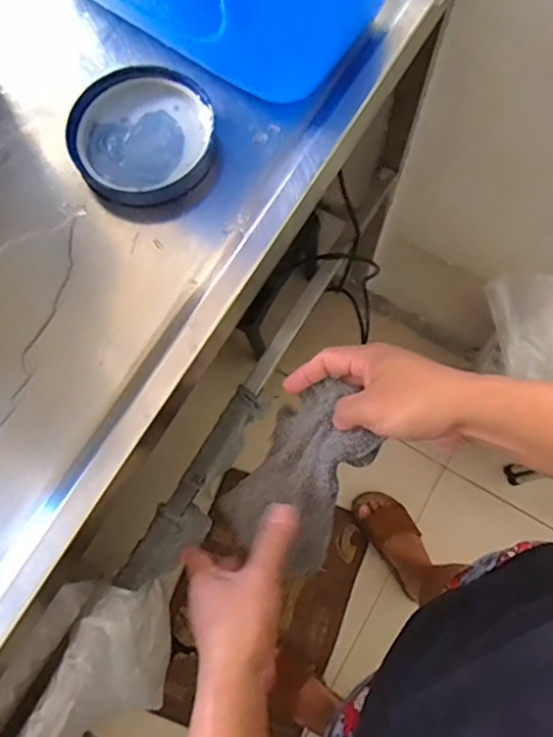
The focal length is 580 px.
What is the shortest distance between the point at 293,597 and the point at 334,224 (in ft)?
2.545

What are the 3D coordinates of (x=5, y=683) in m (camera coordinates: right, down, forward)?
(-0.330, 0.383, 0.702)

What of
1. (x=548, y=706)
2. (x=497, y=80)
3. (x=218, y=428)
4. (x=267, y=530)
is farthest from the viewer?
(x=218, y=428)

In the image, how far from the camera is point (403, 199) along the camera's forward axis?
3.293 ft

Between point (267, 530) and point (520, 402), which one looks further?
point (267, 530)

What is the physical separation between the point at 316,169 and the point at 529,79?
38.9 cm

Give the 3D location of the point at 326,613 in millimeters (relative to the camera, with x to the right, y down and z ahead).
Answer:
(103, 510, 1204)

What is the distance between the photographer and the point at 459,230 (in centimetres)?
99.3

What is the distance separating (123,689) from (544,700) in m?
0.709

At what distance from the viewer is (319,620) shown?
1193 mm

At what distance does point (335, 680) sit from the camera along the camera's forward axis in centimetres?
116.4

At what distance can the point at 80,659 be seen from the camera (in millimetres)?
741

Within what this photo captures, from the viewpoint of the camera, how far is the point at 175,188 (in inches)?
18.80

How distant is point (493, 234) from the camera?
0.956 m

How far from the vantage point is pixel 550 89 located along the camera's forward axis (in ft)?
2.262

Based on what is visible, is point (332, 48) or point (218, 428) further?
point (218, 428)

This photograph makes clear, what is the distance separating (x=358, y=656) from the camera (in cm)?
118.5

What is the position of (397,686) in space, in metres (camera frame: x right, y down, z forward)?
(0.076, 0.201, 0.364)

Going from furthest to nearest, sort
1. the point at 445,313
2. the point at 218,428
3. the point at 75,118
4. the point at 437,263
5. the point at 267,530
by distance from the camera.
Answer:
the point at 445,313, the point at 437,263, the point at 218,428, the point at 75,118, the point at 267,530

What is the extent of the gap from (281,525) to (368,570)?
88.4 centimetres

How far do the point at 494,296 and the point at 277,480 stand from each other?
23.69 inches

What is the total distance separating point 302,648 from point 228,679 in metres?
0.896

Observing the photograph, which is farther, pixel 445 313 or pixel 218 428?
pixel 445 313
